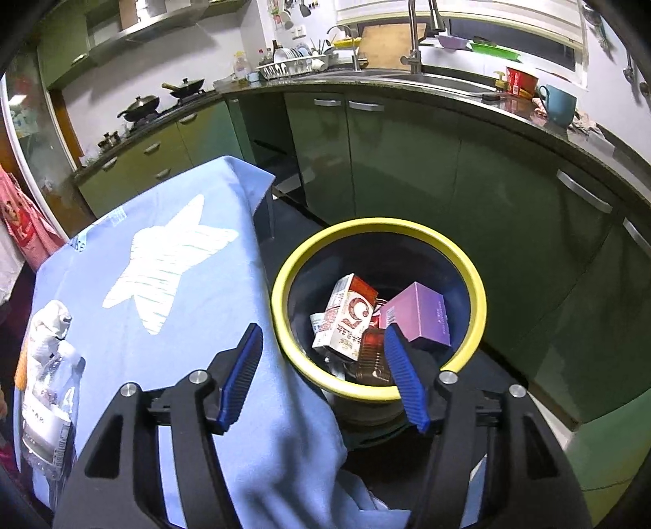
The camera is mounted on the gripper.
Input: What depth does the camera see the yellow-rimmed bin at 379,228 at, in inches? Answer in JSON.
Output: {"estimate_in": 12.9}
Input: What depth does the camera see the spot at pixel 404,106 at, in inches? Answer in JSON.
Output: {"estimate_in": 20.6}
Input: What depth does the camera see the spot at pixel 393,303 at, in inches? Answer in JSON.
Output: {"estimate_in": 12.7}
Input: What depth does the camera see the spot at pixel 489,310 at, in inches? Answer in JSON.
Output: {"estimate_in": 26.4}
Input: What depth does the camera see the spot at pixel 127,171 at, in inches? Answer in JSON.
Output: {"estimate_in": 49.7}
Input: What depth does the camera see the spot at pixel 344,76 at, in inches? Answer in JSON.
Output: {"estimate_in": 27.6}
